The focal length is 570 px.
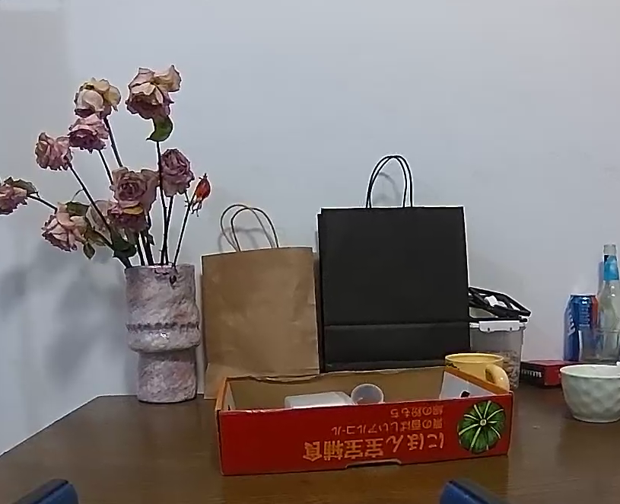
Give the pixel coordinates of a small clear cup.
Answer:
[365,393]

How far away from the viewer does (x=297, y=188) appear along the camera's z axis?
1.070m

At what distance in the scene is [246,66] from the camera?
3.550 ft

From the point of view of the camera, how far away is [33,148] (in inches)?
42.08

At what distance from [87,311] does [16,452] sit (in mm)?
457

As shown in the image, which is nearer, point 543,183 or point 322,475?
point 322,475

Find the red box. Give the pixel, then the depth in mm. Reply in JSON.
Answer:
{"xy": [365, 438], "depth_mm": 567}

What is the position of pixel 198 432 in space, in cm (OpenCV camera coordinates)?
(-15.3, 24.5, 74.2)

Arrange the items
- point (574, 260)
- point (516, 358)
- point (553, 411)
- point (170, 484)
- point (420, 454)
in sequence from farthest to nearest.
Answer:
1. point (574, 260)
2. point (516, 358)
3. point (553, 411)
4. point (420, 454)
5. point (170, 484)

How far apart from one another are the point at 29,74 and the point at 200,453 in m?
0.904

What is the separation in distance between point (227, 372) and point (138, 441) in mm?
306

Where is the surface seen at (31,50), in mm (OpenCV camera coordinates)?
(-587, -462, 1081)

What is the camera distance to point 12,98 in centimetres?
107.5

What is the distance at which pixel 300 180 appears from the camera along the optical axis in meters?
1.071

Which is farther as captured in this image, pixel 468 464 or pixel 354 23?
pixel 354 23

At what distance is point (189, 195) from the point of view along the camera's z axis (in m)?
1.045

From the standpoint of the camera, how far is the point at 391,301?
0.952 m

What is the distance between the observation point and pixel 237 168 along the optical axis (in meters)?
1.071

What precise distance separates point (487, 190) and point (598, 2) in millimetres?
568
